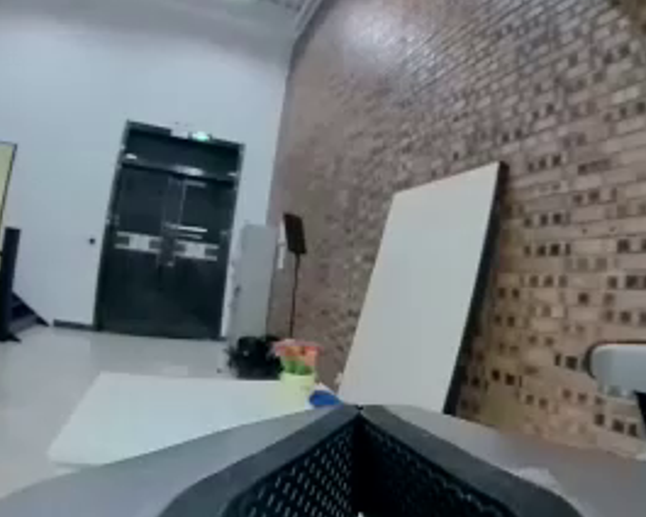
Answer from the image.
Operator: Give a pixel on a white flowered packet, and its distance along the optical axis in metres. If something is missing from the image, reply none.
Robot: none
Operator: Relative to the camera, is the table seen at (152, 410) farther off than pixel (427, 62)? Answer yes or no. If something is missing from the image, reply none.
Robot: no
